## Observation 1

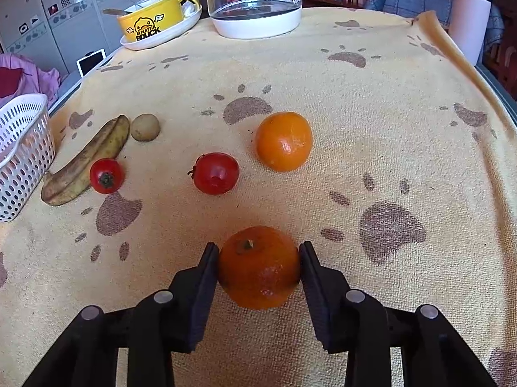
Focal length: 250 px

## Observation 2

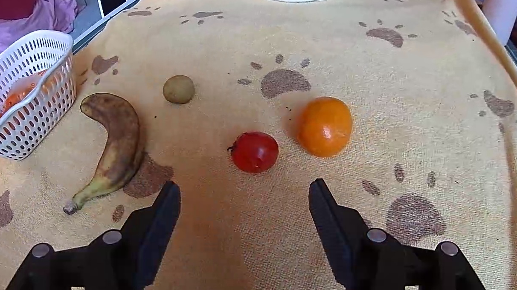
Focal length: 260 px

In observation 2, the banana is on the left.
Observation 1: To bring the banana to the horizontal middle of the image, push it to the right.
